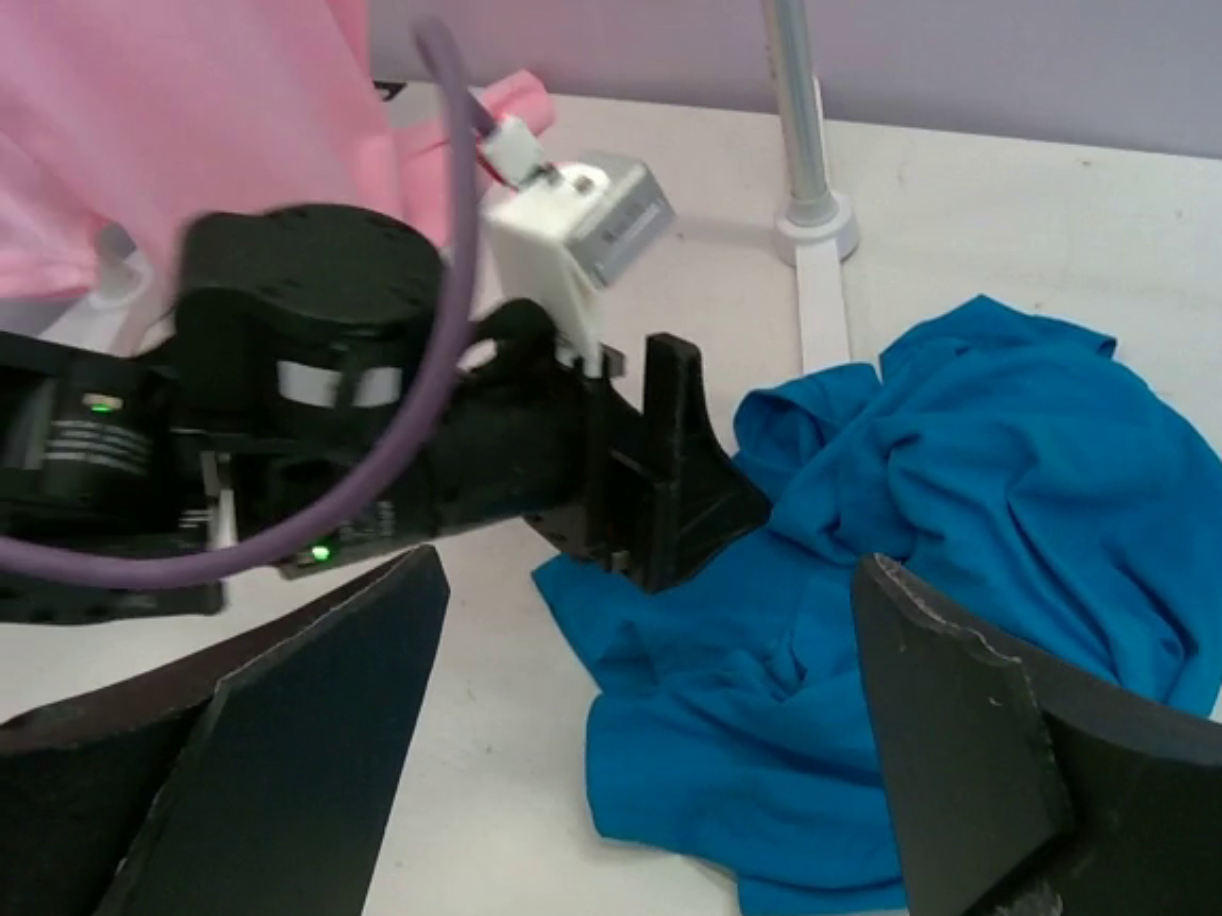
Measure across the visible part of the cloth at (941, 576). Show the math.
True size ≈ 35.0 cm
Opposite edges: (589, 799), (1184, 423)
Size in pixels = √((1184 - 589)² + (799 - 423)²) = 704 px
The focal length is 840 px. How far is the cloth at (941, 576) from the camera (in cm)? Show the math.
Depth = focal length · true size / size in pixels = 840 · 35.0 / 704 = 41.8 cm
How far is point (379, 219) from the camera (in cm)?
23.7
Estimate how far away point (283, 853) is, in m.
0.09
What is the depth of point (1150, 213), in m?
0.57
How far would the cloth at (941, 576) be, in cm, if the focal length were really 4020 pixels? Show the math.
Depth = focal length · true size / size in pixels = 4020 · 35.0 / 704 = 199.9 cm
